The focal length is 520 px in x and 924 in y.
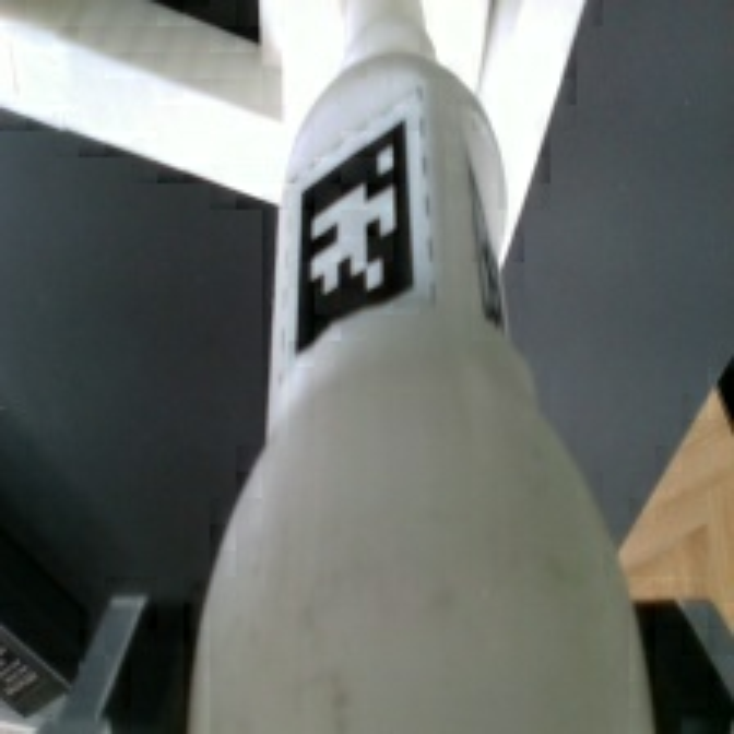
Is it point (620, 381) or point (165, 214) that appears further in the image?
point (620, 381)

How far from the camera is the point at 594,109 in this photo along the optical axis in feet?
0.722

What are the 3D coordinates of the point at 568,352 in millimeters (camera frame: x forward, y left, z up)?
(274, -104, 3)

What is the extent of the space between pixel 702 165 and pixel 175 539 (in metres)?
0.315

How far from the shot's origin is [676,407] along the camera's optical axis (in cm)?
29.1

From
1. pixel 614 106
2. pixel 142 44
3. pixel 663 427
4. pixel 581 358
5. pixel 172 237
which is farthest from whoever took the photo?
pixel 663 427

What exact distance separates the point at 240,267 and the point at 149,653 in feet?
0.574

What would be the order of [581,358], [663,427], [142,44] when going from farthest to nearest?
1. [663,427]
2. [581,358]
3. [142,44]

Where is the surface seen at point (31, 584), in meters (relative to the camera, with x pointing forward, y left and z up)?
(0.336, 0.221, -0.082)

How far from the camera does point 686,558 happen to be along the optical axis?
1752 millimetres

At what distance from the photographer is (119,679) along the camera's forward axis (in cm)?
8.0

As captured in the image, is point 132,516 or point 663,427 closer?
point 663,427

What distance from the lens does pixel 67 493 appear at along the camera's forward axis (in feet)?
1.039

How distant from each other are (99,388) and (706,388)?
33.1 cm

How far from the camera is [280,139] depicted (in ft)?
0.623

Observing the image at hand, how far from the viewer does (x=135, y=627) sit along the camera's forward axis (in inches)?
3.37

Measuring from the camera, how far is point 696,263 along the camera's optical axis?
25.2 centimetres

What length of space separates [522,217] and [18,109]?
204mm

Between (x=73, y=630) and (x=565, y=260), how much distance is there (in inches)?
13.58

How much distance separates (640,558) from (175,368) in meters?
1.818

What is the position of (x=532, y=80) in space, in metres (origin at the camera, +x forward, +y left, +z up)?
(0.181, -0.056, 0.055)

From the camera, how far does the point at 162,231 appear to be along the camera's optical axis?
0.795ft

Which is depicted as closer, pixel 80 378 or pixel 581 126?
pixel 581 126
